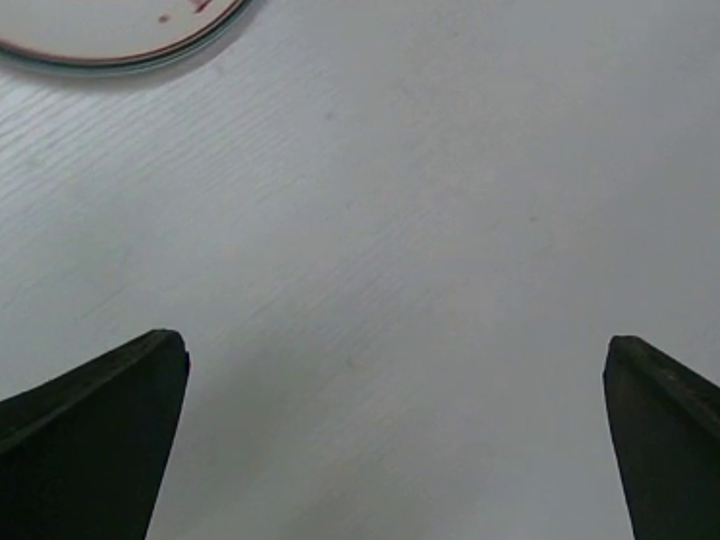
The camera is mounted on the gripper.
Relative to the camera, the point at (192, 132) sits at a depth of 34.9 centimetres.
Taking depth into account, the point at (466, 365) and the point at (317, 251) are 10.0 centimetres apart.
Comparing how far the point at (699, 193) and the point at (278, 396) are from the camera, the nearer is the point at (278, 396).
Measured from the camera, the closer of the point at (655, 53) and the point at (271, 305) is the point at (271, 305).
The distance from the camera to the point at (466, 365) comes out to 39.5 centimetres.
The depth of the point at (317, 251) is 36.9 centimetres.
